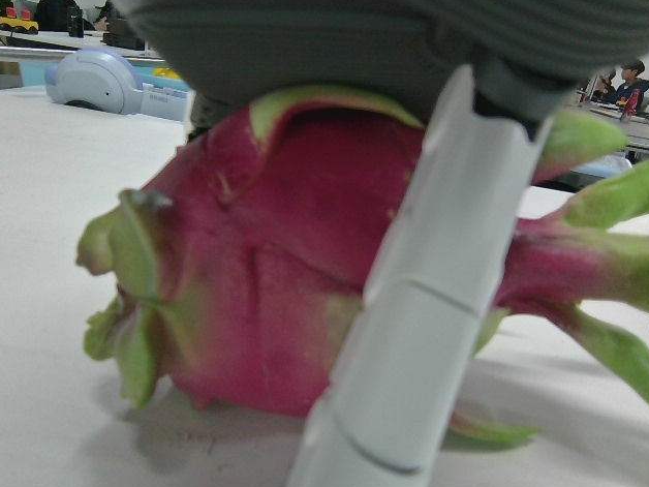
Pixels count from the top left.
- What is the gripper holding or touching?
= A pink dragon fruit with green scales
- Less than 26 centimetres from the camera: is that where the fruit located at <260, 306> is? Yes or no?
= yes
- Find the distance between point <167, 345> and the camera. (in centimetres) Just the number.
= 12.4
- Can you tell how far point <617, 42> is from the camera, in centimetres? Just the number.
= 6.6
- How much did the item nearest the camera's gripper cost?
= The photo doesn't show its price, so I can't tell.
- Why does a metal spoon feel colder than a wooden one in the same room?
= Metal conducts heat away from your hand faster than wood does.
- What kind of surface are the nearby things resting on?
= A flat white tabletop
